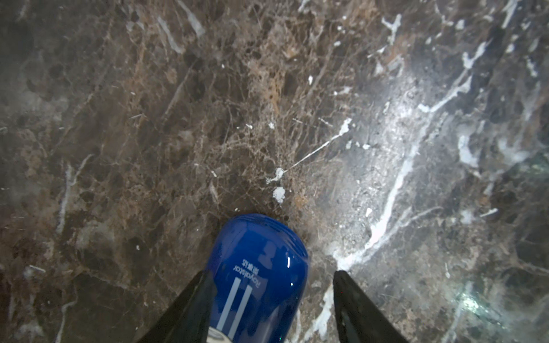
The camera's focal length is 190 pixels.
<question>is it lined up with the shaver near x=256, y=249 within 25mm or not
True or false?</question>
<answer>True.</answer>
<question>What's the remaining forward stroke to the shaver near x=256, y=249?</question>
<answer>0.009m.</answer>
